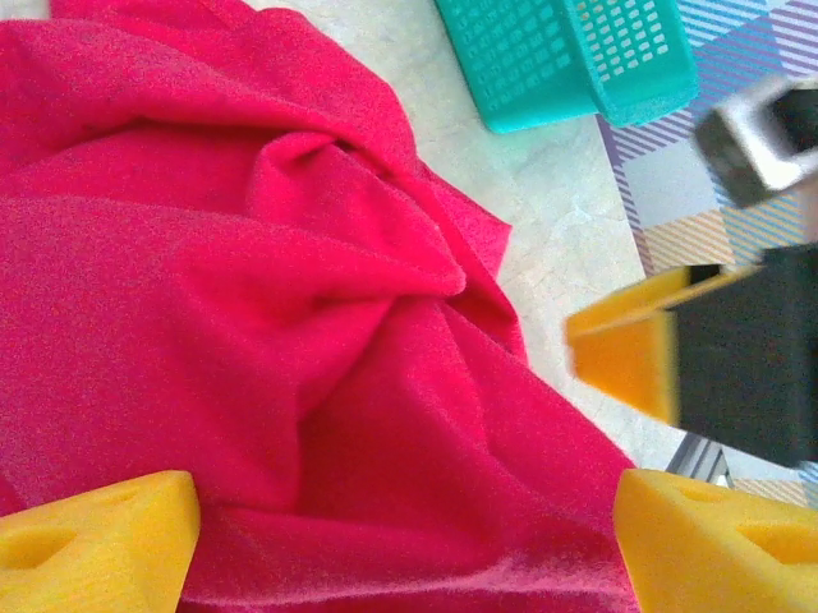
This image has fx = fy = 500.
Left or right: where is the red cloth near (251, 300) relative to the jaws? Looks like left.
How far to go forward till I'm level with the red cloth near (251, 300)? Roughly 3.0 centimetres.
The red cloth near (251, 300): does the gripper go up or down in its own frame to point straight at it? Move the gripper up.
